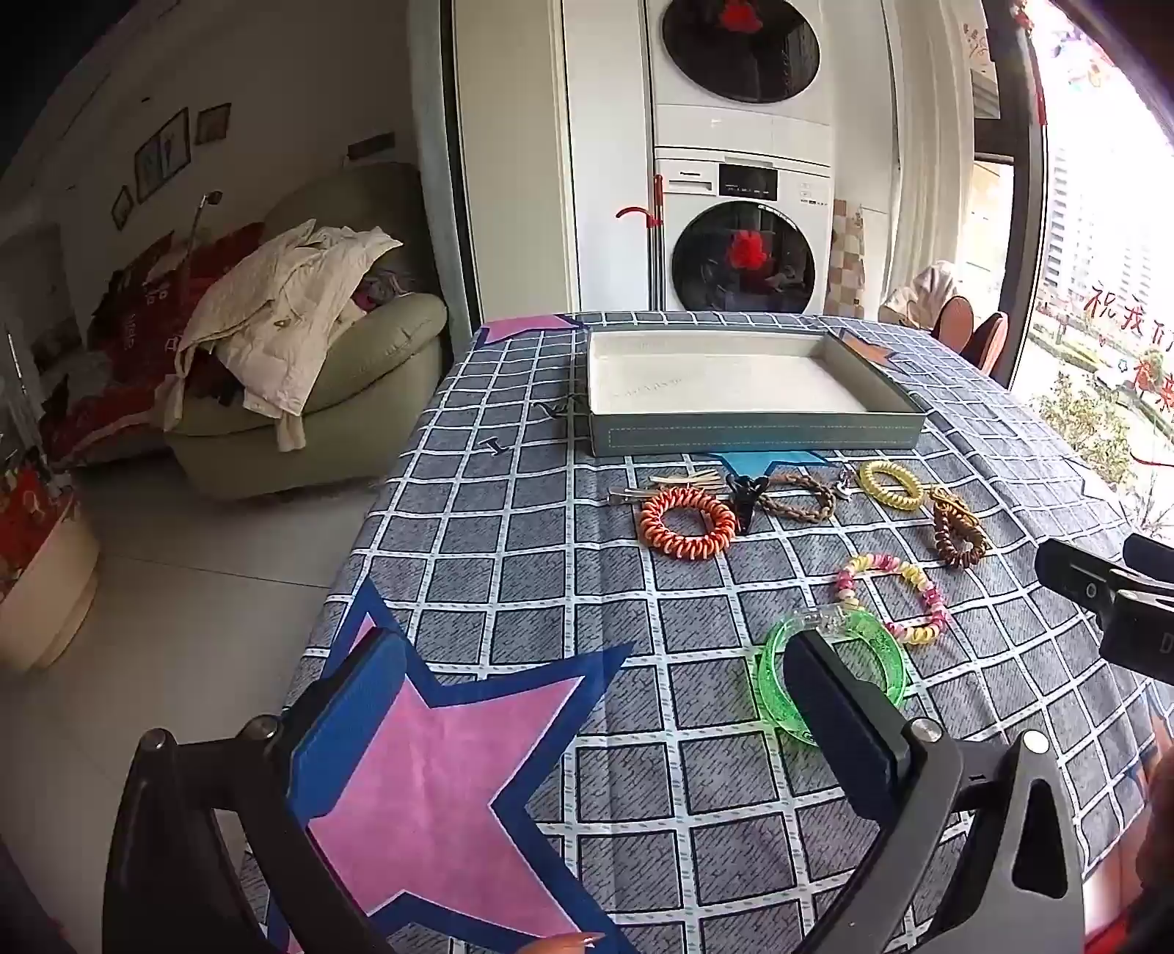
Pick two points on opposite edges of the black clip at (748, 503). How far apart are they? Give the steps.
Actual size ≈ 3.4 cm
Opposite edges: (748, 477), (748, 533)
Size in the image = 533 - 477 = 56 px
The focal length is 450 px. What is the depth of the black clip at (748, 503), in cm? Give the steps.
Depth = focal length * actual size / size in the image = 450 * 3.4 / 56 = 27.3 cm
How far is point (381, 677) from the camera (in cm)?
9.3
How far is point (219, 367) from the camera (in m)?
0.844
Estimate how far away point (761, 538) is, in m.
0.262
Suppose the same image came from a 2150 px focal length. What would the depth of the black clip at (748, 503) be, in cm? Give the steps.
Depth = focal length * actual size / size in the image = 2150 * 3.4 / 56 = 130.5 cm
